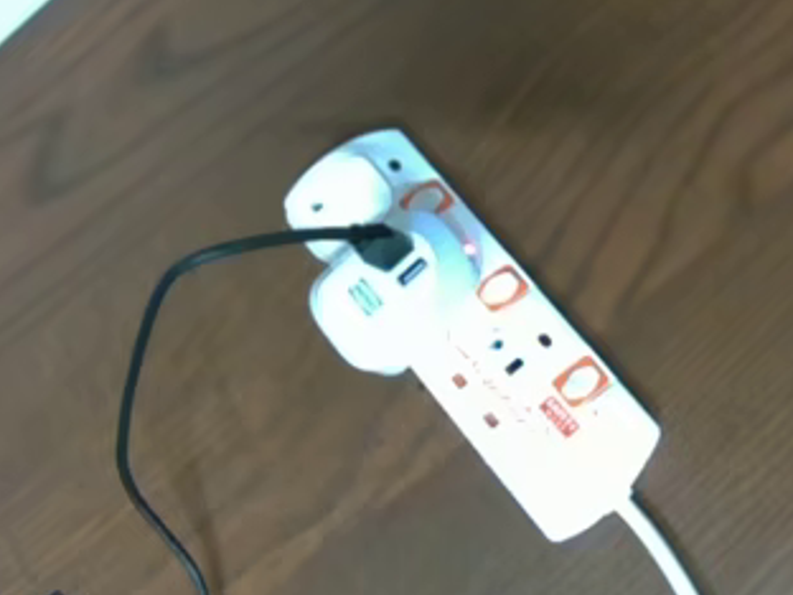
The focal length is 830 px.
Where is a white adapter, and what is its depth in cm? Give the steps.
Position in the image: (448, 316)
Edges: (308, 169), (608, 511)
Apparent size = sqrt((608 - 308)^2 + (511 - 169)^2) = 455 px
Real size: about 20.7 cm
Distance from the camera = focal length * real size / apparent size = 830 * 20.7 / 455 = 37.8 cm
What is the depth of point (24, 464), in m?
0.430
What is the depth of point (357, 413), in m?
0.396
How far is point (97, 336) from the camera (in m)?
0.433
